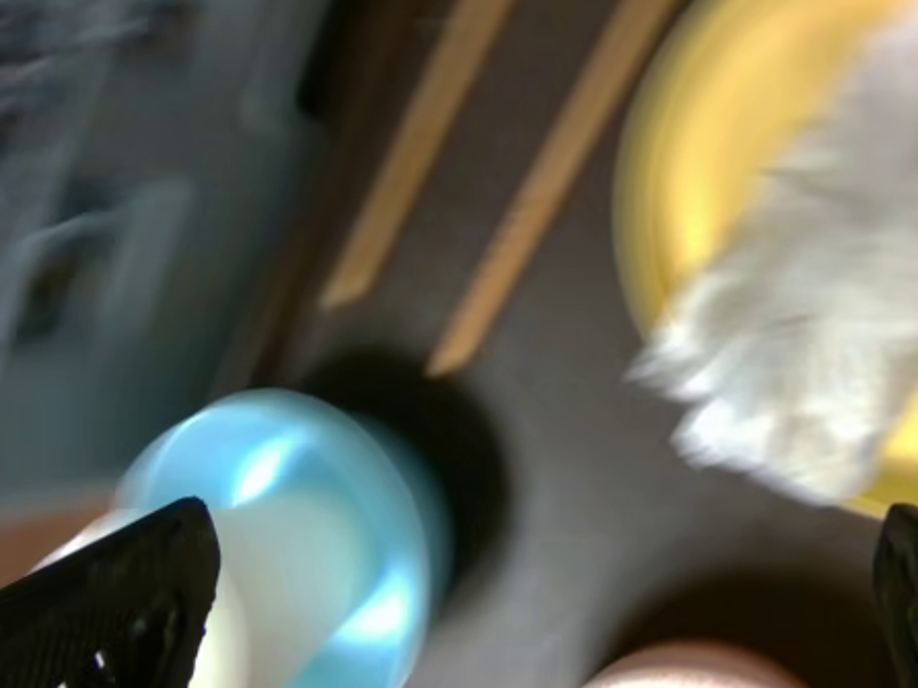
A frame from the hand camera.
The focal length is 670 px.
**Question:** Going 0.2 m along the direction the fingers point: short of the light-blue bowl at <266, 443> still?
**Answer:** No.

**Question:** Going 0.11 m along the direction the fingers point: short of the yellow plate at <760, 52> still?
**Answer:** Yes.

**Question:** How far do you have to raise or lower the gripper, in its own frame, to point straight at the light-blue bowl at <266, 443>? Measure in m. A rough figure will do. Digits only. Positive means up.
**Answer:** -0.08

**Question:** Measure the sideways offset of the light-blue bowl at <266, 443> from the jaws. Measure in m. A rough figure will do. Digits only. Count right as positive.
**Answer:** -0.11

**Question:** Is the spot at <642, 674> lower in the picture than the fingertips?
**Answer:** Yes.

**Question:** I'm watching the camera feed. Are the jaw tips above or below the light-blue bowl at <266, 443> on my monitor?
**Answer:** Below.

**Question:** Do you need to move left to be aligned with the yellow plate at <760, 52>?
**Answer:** No.

